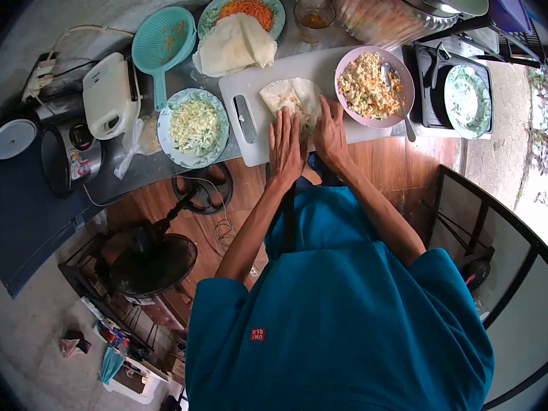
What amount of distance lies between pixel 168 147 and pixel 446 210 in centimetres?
170.5

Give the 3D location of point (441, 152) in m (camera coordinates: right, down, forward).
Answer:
(1.190, -0.384, 1.108)

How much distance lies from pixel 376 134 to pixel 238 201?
1.16 metres

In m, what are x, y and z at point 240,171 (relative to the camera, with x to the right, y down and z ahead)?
(-0.231, -0.229, 1.406)

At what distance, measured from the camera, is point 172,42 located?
1.251ft

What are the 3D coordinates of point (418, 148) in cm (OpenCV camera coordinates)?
(96.9, -39.2, 112.9)

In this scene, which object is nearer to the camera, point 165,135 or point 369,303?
point 369,303

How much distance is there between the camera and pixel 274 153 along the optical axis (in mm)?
482

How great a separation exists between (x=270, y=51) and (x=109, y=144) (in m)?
0.60

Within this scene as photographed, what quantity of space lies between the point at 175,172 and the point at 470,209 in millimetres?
1702

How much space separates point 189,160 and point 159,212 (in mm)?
1324

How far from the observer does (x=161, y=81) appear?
0.38m

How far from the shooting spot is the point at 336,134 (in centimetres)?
40.6

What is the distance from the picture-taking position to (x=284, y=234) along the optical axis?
0.47 m

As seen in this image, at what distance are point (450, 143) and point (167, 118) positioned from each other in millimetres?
1684

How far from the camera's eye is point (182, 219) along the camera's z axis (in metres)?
1.62

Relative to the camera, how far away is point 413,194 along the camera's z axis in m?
1.32

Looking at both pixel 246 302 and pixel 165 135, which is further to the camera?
pixel 165 135

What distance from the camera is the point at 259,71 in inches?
16.85

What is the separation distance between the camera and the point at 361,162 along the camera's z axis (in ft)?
4.11

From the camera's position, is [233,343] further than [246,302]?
No

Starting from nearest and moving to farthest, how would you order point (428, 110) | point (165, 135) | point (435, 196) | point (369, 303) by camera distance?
point (369, 303), point (428, 110), point (165, 135), point (435, 196)

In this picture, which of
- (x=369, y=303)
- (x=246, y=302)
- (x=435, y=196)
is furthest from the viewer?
(x=435, y=196)
